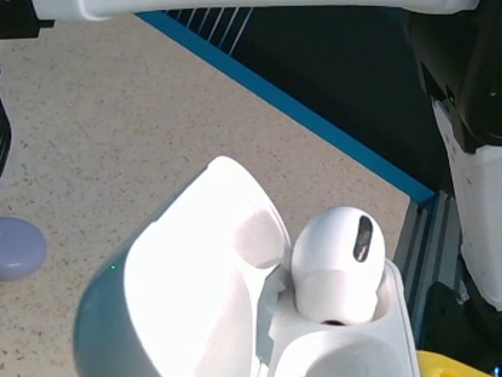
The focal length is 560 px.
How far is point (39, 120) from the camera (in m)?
0.515
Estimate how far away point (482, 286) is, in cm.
43.4
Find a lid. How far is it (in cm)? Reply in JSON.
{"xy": [204, 272], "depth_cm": 7.2}
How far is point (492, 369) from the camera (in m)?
0.505
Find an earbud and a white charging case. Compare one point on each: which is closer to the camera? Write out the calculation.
Earbud: pixel (338, 253), depth ~ 8.6 cm
White charging case: pixel (196, 347), depth ~ 6.0 cm
Depths: 6.0 < 8.6
Closer to the camera: white charging case
